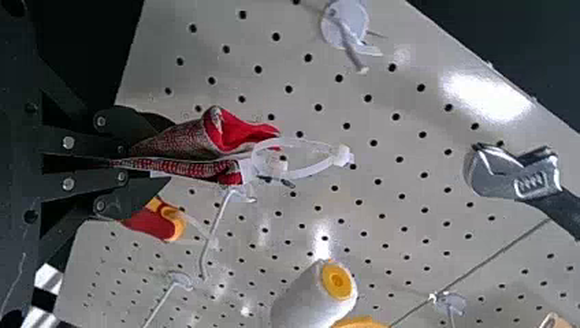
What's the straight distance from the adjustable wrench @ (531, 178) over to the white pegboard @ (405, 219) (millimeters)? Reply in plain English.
A straight line from the adjustable wrench @ (531, 178) to the white pegboard @ (405, 219) would be 141 mm long.

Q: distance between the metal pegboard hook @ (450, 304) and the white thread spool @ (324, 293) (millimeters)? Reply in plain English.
Measured in 3D, the distance from the metal pegboard hook @ (450, 304) to the white thread spool @ (324, 293) is 229 mm.

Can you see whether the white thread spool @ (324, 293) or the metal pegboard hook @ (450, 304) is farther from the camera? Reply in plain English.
Between the white thread spool @ (324, 293) and the metal pegboard hook @ (450, 304), the object deeper in the scene is the metal pegboard hook.

